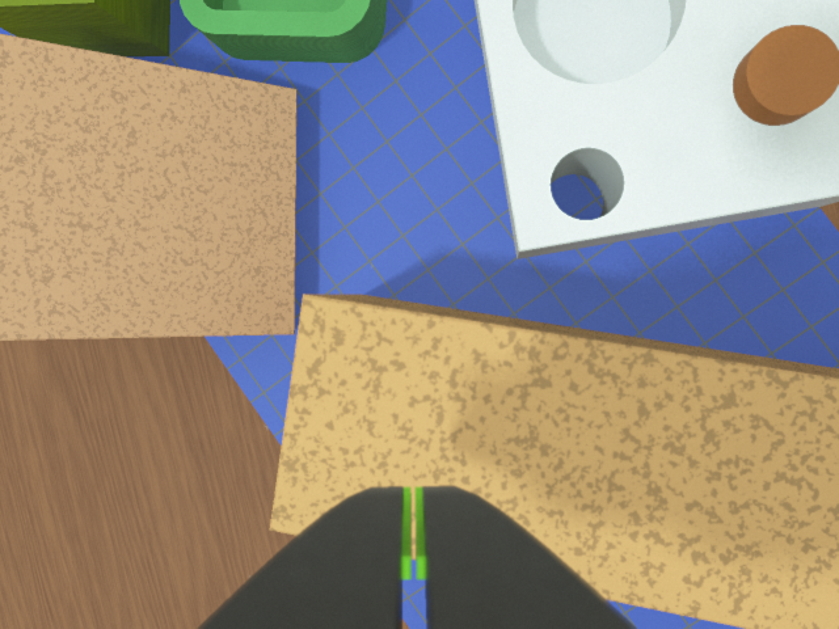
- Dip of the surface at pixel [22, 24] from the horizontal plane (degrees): 90
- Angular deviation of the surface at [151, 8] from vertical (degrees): 0
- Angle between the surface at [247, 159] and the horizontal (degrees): 39
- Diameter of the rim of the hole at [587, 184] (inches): 0.9
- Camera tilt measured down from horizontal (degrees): 82
